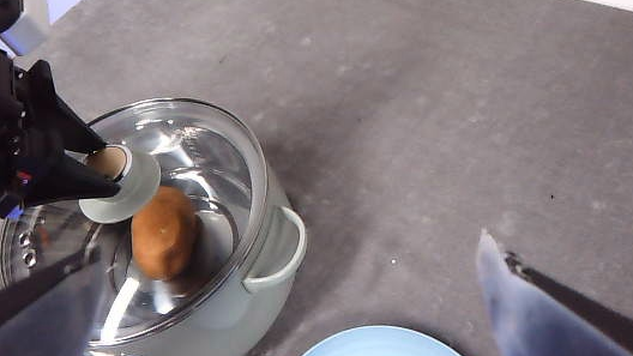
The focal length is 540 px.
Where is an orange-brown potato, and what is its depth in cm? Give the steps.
Position in the image: (164, 233)
Endpoints: (164, 186), (164, 282)
Apparent size = 282 - 186 = 96 px
True size ~ 8.8 cm
Distance from the camera = focal length * true size / apparent size = 540 * 8.8 / 96 = 49.5 cm
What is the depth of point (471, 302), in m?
0.49
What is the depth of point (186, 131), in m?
0.53
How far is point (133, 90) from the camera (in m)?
0.75
